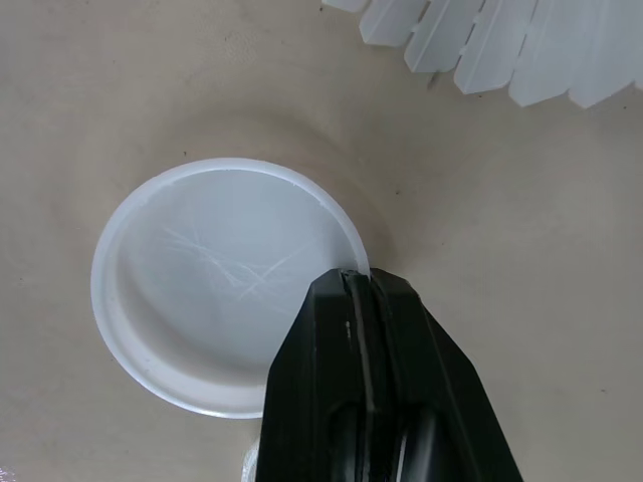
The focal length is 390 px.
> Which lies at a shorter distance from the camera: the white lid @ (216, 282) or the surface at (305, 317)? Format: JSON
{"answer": "surface at (305, 317)"}
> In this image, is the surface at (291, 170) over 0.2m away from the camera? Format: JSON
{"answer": false}
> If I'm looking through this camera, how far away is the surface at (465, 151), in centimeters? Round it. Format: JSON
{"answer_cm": 10}
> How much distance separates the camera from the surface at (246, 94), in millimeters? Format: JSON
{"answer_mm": 88}
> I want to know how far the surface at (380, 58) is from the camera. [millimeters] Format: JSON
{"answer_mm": 87}
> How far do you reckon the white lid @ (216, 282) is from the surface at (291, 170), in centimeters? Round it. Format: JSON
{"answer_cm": 4}
